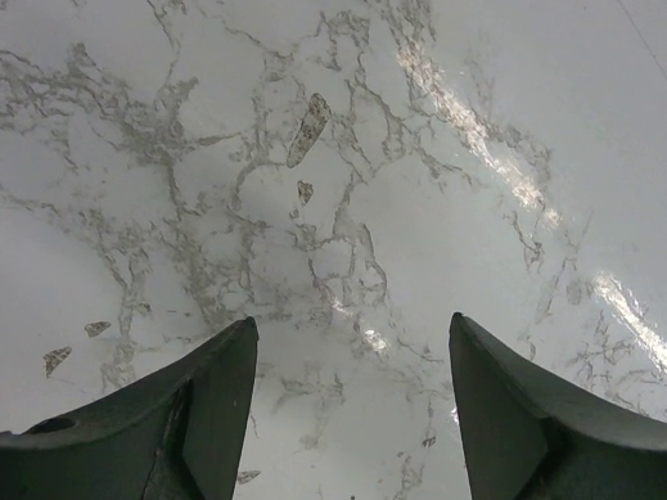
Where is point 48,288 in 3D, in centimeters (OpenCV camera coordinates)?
(-10.1, 1.4, 18.2)

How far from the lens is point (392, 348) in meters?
0.209

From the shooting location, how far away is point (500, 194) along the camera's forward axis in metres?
0.196

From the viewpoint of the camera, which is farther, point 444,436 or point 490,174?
point 444,436

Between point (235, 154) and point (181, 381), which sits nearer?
point (181, 381)

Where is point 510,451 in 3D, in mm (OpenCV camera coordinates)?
(32, 37, 89)

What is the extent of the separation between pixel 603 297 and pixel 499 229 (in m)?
0.063

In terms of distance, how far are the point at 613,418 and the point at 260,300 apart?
141 millimetres

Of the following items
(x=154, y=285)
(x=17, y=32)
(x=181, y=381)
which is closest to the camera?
(x=181, y=381)

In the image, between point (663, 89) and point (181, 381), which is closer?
point (181, 381)

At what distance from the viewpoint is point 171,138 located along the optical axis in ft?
0.569

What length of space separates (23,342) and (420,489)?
7.10 inches

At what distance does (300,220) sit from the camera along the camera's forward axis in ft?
0.616

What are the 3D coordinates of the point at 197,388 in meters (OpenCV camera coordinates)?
(-0.026, 0.026, 0.095)

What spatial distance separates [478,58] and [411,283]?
87 millimetres

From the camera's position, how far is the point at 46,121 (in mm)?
167

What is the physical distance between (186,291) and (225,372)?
82 millimetres

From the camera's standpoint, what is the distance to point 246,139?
0.177m

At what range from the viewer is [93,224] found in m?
0.178

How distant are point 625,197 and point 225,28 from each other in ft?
0.549

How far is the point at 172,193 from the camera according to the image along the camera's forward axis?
0.179m

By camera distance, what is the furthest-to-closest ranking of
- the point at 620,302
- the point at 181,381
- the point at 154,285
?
the point at 620,302, the point at 154,285, the point at 181,381

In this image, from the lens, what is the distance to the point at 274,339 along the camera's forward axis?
0.658ft
